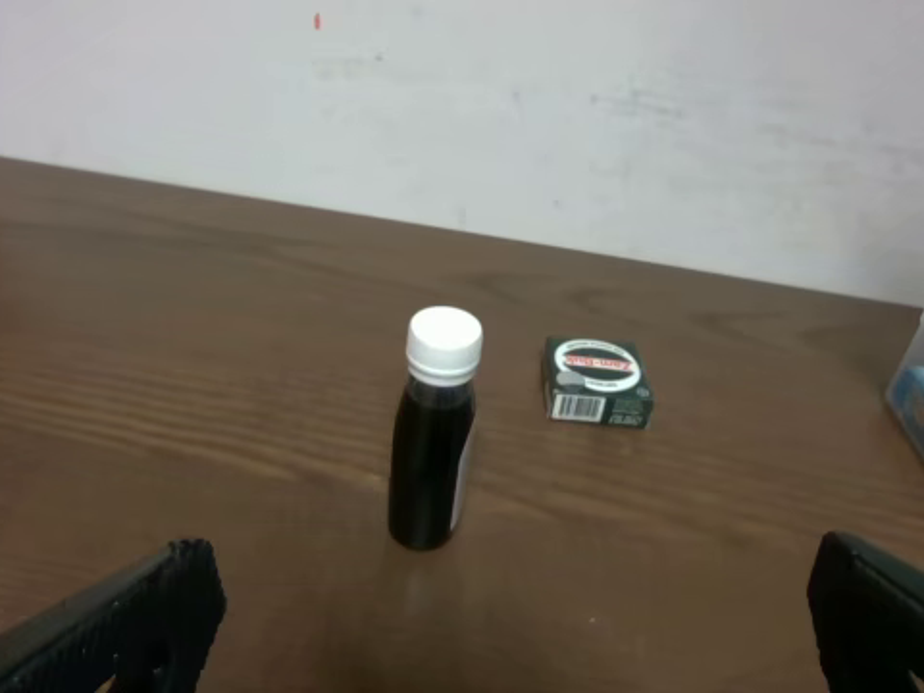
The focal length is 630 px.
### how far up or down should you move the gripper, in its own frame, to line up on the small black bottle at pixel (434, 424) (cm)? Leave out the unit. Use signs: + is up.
-7

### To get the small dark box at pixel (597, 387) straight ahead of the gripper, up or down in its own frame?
down

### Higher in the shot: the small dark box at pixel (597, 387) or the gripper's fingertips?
the small dark box at pixel (597, 387)

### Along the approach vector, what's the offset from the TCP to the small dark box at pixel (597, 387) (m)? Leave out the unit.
0.26

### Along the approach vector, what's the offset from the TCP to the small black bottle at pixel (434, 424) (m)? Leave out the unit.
0.15

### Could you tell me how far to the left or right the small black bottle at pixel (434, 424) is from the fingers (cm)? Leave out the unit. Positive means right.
-3

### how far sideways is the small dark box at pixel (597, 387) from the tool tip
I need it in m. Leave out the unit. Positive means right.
0.06

